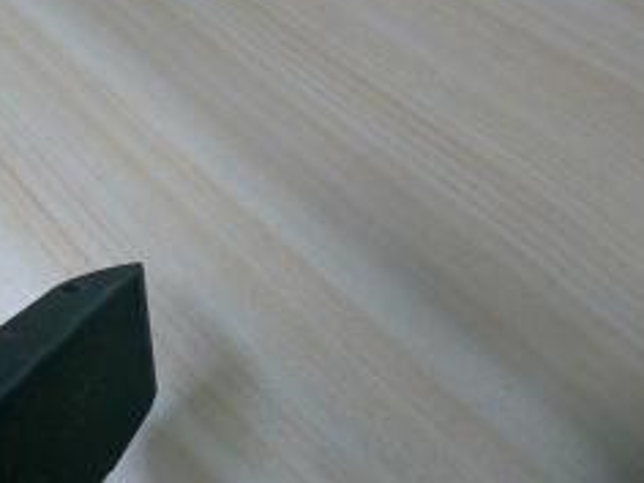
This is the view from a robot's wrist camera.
(1) Work out how far point (x=364, y=159) is from point (x=560, y=96). (Unit: centimeters)
Solution: 4.7 cm
(2) Depth check: which is nearer the camera, point (x=276, y=287) or point (x=181, y=23)?
Solution: point (x=276, y=287)
(3) Work out how far point (x=361, y=167) is from the camera's viewpoint. (Unit: centimeters)
Solution: 12.5 cm
(4) In the actual world, point (x=361, y=167) is how far from point (x=181, y=23)? (Unit: centimeters)
Solution: 6.5 cm
(5) How long would a straight line from point (x=459, y=435) to point (x=276, y=287) be? (Unit: centimeters)
Solution: 4.2 cm
(6) Point (x=459, y=435) vs point (x=560, y=96), which is nearer the lens?
Solution: point (x=459, y=435)
